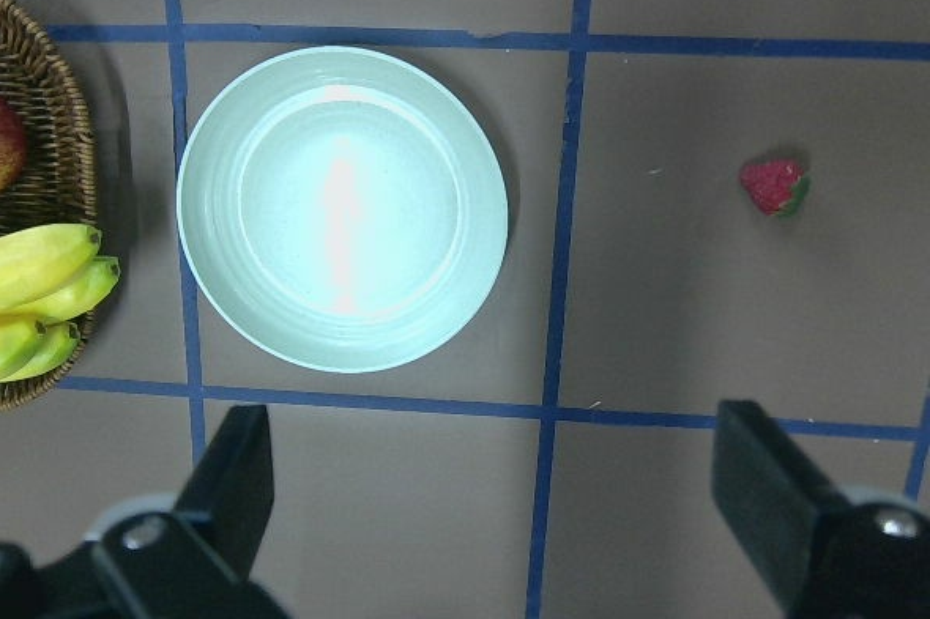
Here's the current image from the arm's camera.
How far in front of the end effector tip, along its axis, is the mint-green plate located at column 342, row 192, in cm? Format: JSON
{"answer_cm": 29.7}
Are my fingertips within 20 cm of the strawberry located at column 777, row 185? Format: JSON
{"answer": false}
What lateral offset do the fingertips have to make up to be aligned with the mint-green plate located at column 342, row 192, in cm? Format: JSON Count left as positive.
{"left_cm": 7.6}
